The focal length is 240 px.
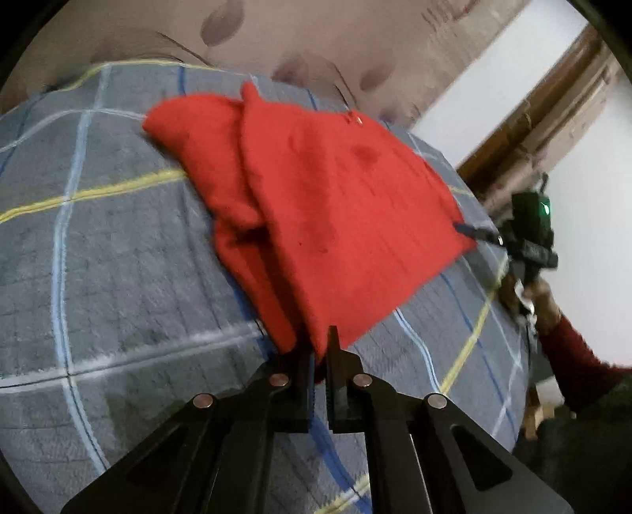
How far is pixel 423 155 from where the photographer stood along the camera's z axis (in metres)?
0.515

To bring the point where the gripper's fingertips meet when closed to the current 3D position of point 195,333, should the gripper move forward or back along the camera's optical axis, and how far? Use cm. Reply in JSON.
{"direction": "back", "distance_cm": 2.2}

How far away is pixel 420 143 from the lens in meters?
0.567

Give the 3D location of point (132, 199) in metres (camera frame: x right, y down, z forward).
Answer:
(-0.118, -0.044, 0.119)

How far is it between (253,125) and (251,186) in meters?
0.068

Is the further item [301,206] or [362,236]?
[362,236]

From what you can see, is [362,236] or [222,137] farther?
[362,236]

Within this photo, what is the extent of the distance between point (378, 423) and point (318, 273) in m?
0.101

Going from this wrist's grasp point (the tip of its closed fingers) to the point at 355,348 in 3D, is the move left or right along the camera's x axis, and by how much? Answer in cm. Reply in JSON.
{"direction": "right", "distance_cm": 2.7}

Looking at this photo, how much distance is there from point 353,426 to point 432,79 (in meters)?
0.622

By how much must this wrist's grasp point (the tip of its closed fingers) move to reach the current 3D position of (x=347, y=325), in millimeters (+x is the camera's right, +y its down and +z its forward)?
(20, 2, 22)

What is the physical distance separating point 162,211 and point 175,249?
30mm

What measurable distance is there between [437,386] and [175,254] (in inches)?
8.87

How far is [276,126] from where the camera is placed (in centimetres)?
19.1

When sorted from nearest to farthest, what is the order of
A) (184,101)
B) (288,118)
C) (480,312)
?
(184,101)
(288,118)
(480,312)

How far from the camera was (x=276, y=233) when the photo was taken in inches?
5.60

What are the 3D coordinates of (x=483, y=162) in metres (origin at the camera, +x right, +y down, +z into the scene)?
(0.855, -0.540, 0.946)

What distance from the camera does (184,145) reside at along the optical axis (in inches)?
5.51

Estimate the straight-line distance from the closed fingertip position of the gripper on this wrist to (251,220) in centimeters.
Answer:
7.4

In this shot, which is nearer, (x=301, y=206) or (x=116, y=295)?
(x=116, y=295)

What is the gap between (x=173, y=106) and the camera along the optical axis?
13.7cm

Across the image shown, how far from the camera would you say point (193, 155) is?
14.1 cm

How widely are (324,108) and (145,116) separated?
0.907 feet

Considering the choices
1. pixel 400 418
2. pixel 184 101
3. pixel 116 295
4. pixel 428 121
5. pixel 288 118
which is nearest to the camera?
pixel 400 418

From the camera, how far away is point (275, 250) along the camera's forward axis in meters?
0.141

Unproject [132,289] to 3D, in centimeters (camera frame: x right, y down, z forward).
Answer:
(-9.5, 1.1, 9.9)

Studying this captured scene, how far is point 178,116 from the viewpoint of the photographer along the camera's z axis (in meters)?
0.138
